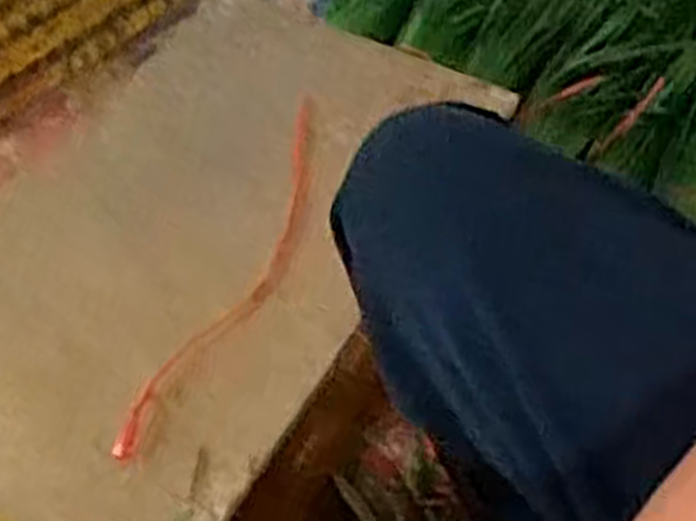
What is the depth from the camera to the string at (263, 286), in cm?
72.1
